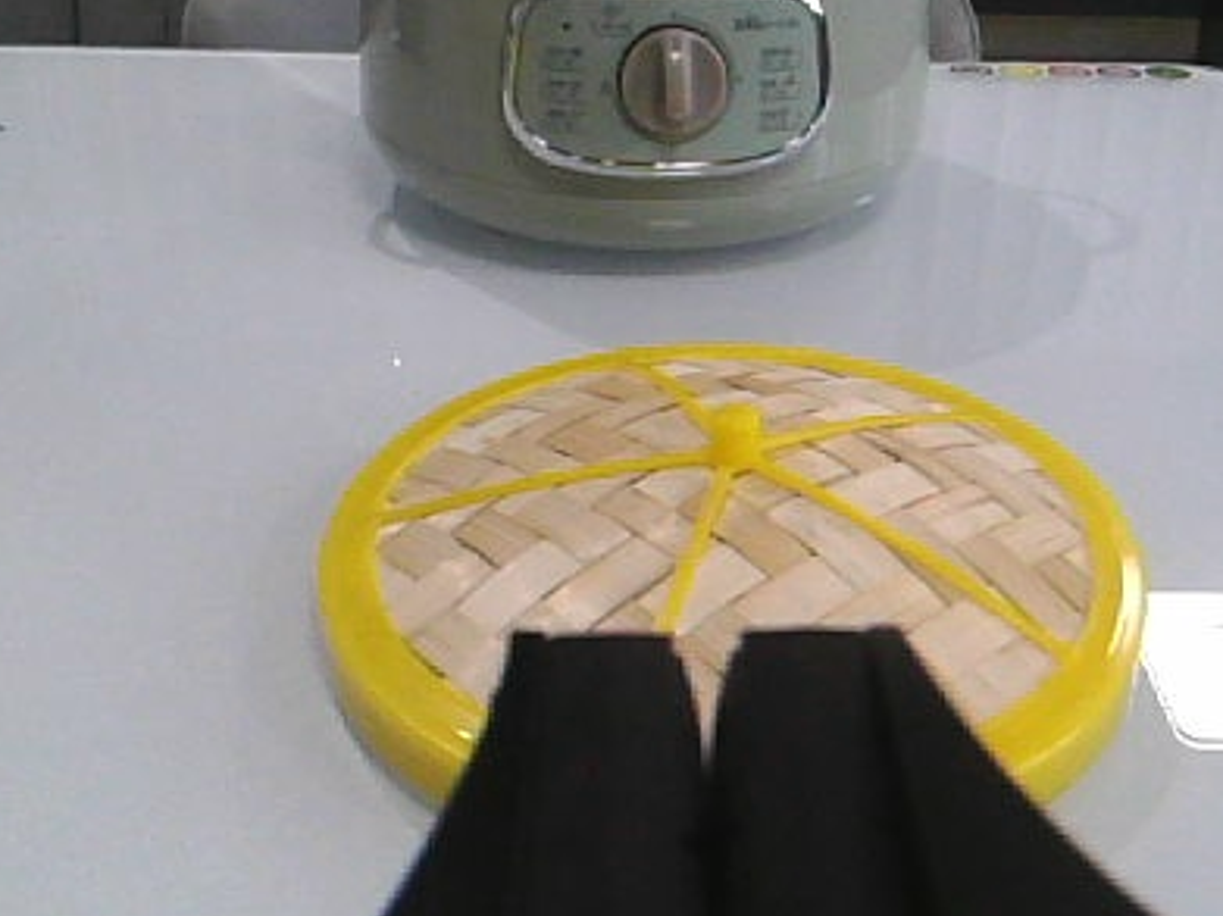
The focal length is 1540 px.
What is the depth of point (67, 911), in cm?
32.4
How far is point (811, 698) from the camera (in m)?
0.11
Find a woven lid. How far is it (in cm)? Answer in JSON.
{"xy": [695, 492], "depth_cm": 40.4}
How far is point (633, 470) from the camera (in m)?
0.41
